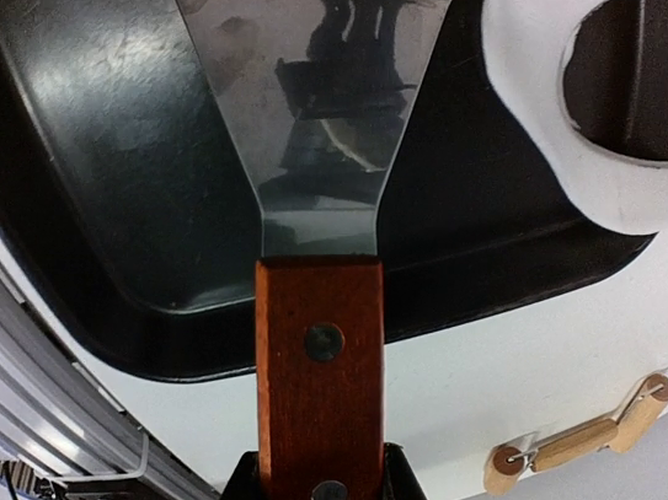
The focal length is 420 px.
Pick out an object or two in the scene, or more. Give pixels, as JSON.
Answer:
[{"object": "spatula", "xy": [313, 107]}, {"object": "dough ring", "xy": [520, 64]}]

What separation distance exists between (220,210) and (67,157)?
0.180ft

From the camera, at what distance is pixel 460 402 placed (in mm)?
241

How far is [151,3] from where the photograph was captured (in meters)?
0.09

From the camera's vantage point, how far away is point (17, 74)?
0.310ft

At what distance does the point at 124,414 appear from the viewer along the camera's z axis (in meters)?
0.21

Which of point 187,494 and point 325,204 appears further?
point 187,494

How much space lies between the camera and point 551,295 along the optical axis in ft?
0.50

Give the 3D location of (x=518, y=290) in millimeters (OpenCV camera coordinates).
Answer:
(70, 15, 150)

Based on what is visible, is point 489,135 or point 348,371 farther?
point 489,135

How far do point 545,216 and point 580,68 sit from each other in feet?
0.20

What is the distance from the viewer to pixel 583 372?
252mm

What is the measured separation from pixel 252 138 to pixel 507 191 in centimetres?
10.5

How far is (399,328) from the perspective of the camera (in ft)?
0.50

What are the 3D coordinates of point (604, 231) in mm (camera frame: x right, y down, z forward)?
(113, -8, 152)

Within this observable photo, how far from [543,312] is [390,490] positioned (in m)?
0.17

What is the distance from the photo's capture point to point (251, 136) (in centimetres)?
8.1

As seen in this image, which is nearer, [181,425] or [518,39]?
[518,39]
